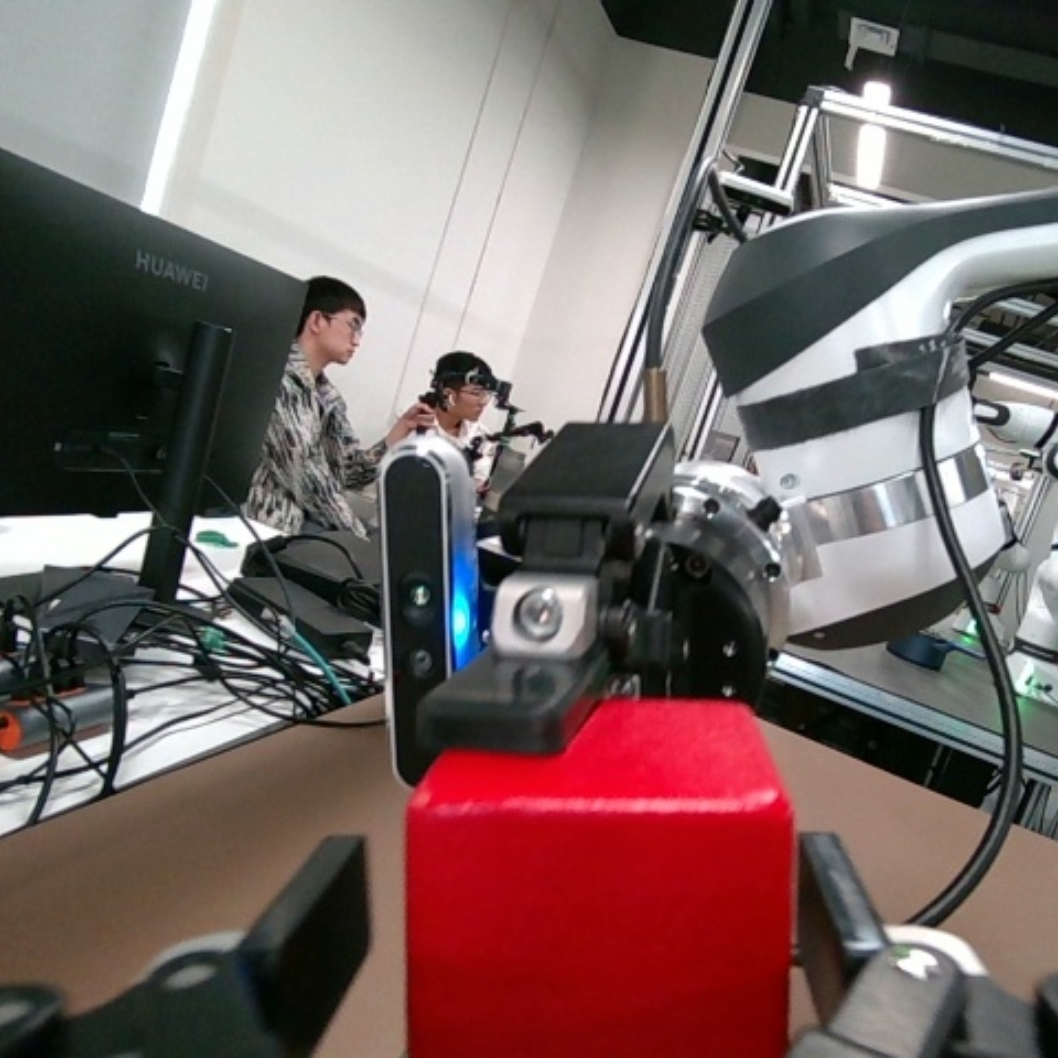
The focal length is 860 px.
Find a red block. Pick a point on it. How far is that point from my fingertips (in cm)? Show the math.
Where the fingertips would meet: pixel (581, 861), depth ≈ 16.4 cm
Red block: pixel (600, 891), depth ≈ 11.9 cm
Forward = object depth - fingertip depth = 11.9 - 16.4 = -4.5 cm
Right of the fingertips ≈ 0.5 cm
Down from the fingertips ≈ -1.3 cm
Straight-line distance = √(forward² + right² + down²) = √((-4.5)² + 0.5² + (-1.3)²) = 4.7 cm
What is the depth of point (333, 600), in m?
1.121
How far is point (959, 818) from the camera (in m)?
1.192
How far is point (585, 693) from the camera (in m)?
0.153
